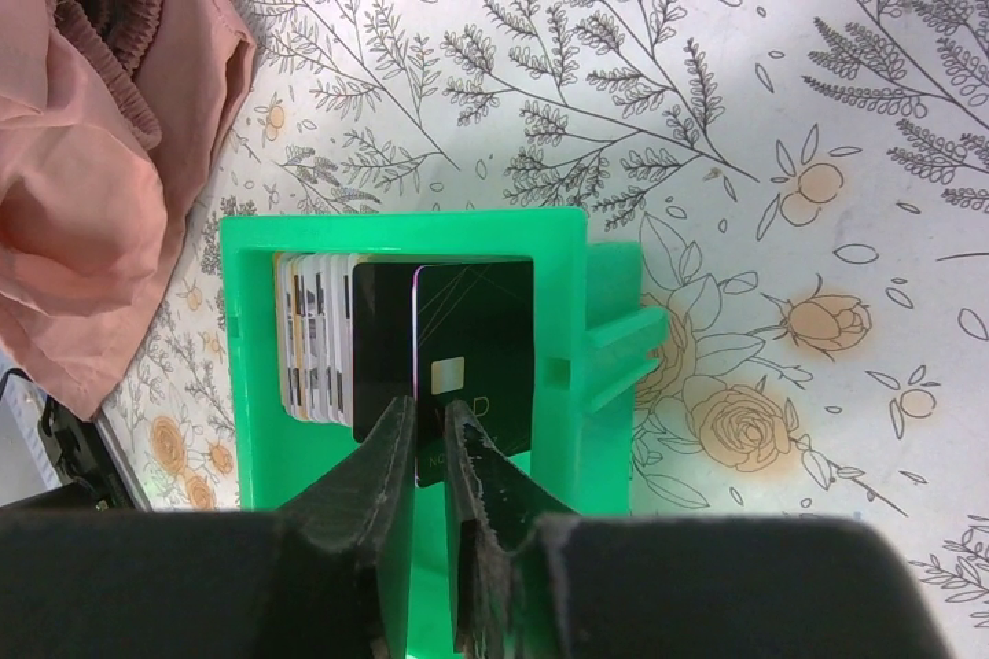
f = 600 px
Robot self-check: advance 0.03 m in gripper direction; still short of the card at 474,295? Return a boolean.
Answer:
false
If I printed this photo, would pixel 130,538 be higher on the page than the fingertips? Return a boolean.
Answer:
false
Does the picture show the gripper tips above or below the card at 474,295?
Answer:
below
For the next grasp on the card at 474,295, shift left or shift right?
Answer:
right
